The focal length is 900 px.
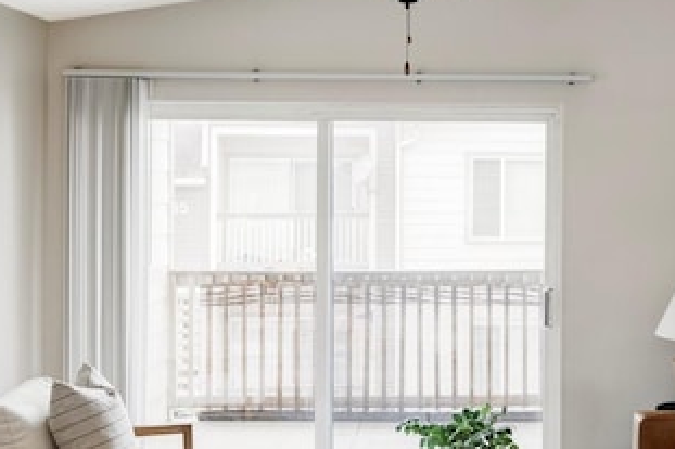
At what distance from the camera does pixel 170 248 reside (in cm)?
484

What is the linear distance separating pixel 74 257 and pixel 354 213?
4.65 feet

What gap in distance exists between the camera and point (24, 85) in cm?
449

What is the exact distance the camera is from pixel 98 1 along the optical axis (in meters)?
4.37

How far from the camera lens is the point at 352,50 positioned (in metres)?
4.61

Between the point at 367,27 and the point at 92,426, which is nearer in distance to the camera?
the point at 92,426

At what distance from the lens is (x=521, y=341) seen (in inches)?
185

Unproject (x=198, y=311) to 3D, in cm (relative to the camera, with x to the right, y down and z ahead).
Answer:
(-73, 46, 485)

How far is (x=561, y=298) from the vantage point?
4531mm

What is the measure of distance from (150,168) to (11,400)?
1469mm

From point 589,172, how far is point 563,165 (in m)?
0.14

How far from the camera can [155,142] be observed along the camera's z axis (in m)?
4.81

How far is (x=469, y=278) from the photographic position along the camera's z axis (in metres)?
4.70

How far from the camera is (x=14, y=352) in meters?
4.44

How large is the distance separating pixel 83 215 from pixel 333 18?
159cm

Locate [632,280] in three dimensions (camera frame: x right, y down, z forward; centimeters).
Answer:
(151, 29, 448)

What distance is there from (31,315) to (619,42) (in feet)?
10.7

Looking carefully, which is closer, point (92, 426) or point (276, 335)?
point (92, 426)

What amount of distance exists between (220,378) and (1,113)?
170cm

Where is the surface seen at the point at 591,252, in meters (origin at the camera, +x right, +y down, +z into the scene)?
(1.30, 0.14, 4.50)
